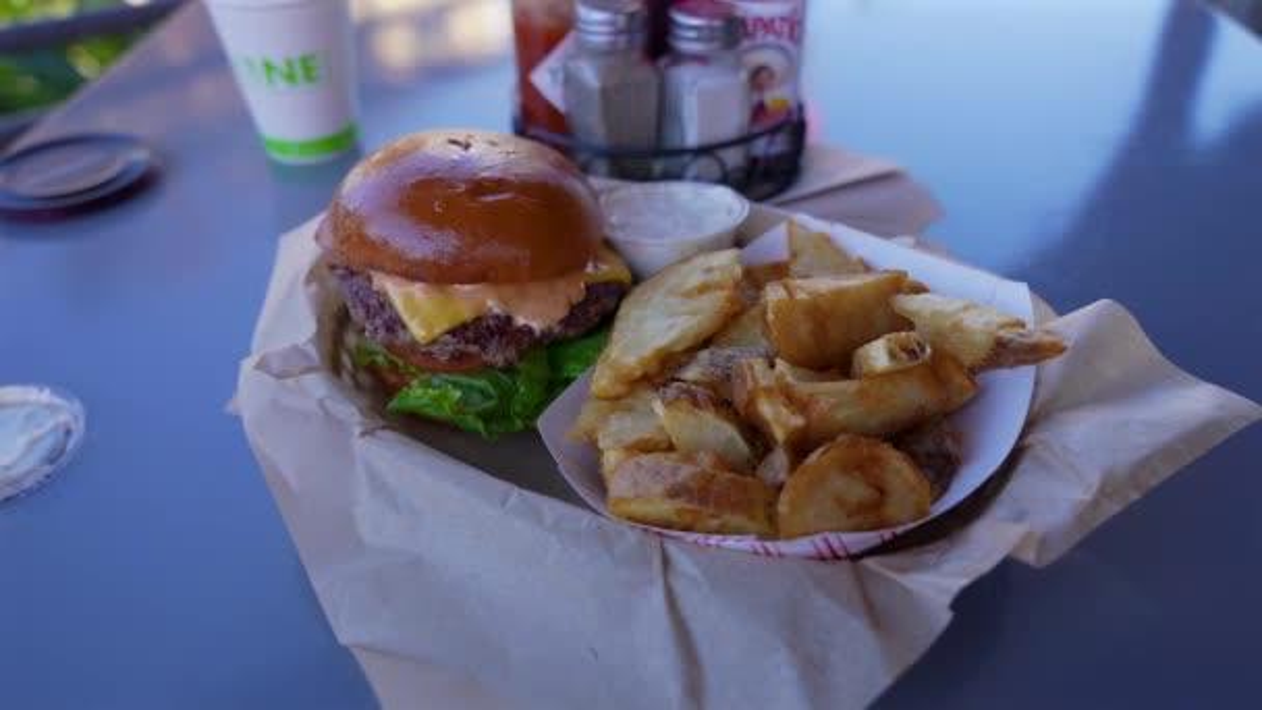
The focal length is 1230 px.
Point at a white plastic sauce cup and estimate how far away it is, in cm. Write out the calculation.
Position in the image: (671, 221)
Endpoints: (607, 229), (748, 212)
Apparent size = sqrt((748 - 607)**2 + (229 - 212)**2) = 142 px
Actual size ~ 5.9 cm
Depth = focal length * actual size / apparent size = 1230 * 5.9 / 142 = 51.1 cm
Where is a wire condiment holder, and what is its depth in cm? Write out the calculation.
Position in the image: (698, 158)
Endpoints: (517, 133), (800, 160)
Apparent size = sqrt((800 - 517)**2 + (160 - 133)**2) = 284 px
Actual size ~ 13.5 cm
Depth = focal length * actual size / apparent size = 1230 * 13.5 / 284 = 58.5 cm
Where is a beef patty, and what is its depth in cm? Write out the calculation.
Position in the image: (472, 333)
Endpoints: (351, 318), (611, 312)
Apparent size = sqrt((611 - 351)**2 + (318 - 312)**2) = 260 px
Actual size ~ 9.8 cm
Depth = focal length * actual size / apparent size = 1230 * 9.8 / 260 = 46.4 cm
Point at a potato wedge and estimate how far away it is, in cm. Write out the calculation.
Position in the image: (874, 401)
Endpoints: (754, 420), (976, 385)
Apparent size = sqrt((976 - 754)**2 + (420 - 385)**2) = 225 px
Actual size ~ 6.9 cm
Depth = focal length * actual size / apparent size = 1230 * 6.9 / 225 = 37.7 cm
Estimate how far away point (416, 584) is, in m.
0.379
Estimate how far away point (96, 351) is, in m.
0.507
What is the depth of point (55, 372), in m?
0.496
